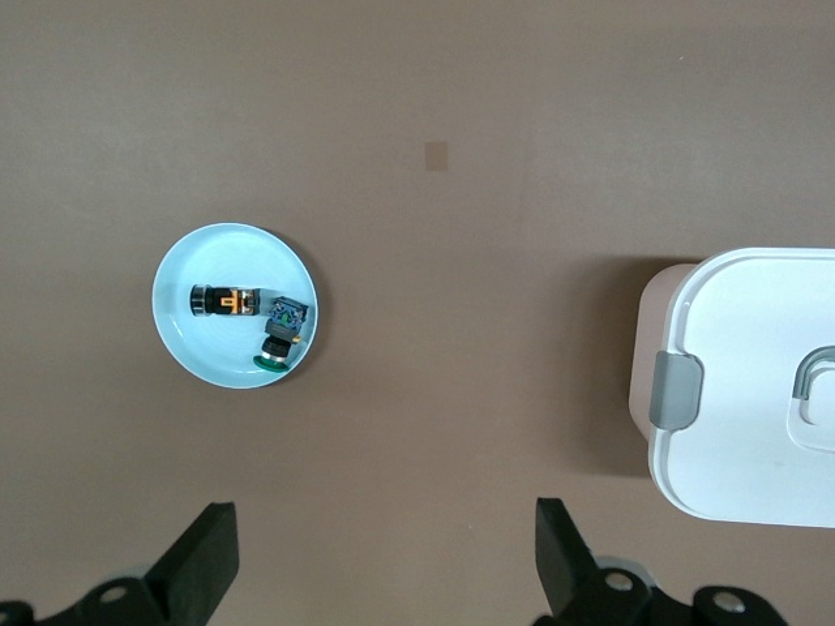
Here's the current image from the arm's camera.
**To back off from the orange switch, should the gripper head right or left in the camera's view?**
right

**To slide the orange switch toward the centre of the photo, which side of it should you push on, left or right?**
left

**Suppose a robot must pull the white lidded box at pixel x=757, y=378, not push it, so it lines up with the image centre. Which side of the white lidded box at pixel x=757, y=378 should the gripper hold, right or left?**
left

